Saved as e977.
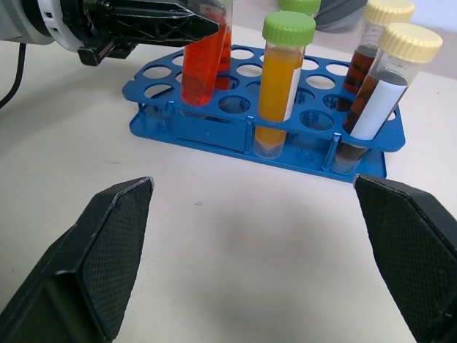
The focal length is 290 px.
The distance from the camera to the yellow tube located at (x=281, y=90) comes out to 22 cm.
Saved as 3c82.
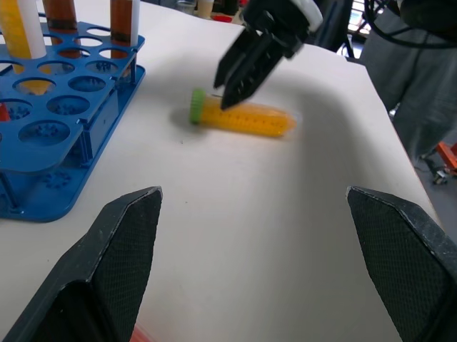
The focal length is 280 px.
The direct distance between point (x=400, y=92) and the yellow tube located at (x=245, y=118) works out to 92 cm.
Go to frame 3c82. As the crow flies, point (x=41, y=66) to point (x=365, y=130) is 36 cm.
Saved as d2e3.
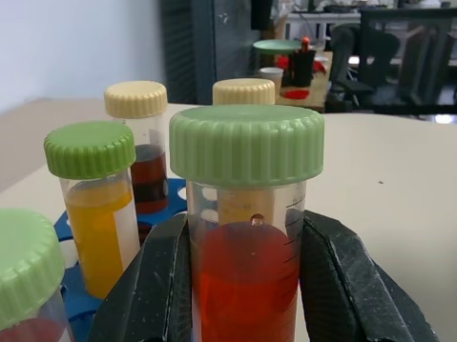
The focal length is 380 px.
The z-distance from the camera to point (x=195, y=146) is 7 cm.
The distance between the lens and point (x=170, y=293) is 6 cm.
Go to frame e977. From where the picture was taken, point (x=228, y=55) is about 29 cm away.
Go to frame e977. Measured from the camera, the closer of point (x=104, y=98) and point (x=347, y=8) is point (x=104, y=98).
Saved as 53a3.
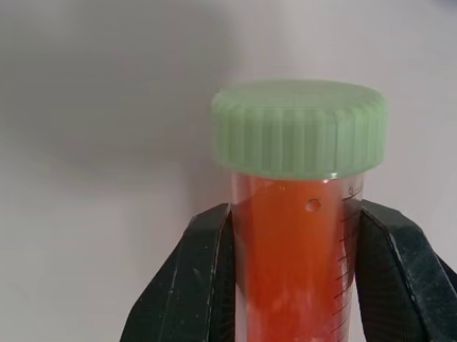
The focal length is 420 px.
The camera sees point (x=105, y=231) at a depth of 12 cm.
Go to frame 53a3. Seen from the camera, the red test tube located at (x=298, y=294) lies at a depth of 8 cm.
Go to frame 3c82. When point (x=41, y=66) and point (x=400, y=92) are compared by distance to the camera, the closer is point (x=41, y=66).
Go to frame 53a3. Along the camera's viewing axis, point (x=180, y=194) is 12 cm out.
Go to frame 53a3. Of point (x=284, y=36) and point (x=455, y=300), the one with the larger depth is point (x=284, y=36).
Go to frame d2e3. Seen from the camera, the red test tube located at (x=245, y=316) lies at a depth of 8 cm.
